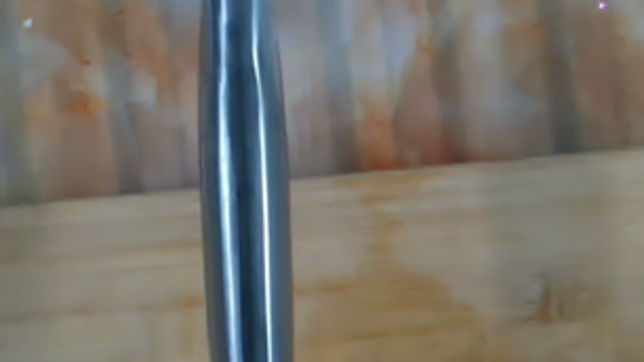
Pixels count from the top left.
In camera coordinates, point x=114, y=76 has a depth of 0.34 m.
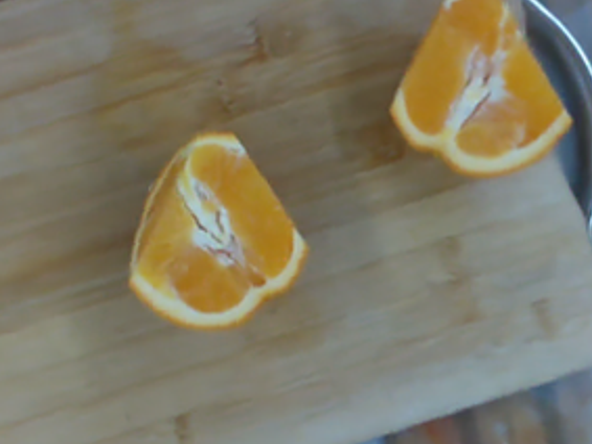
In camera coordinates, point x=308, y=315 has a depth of 0.43 m.
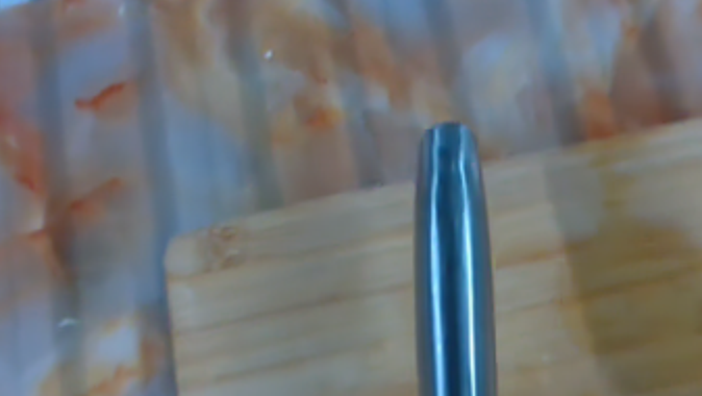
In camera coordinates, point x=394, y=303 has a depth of 0.33 m.
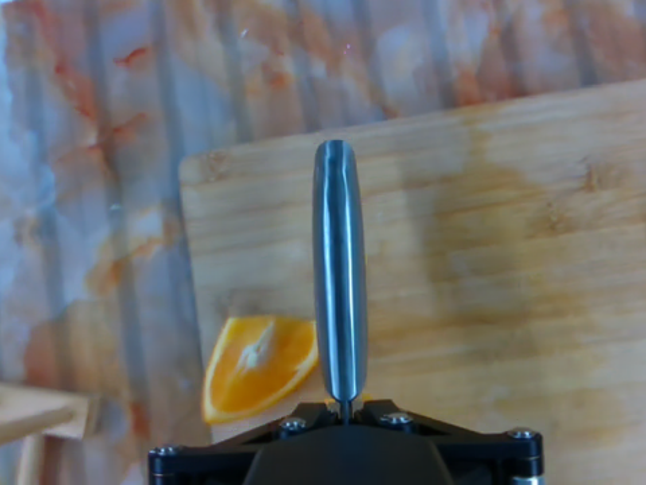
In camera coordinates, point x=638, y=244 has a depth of 0.31 m.
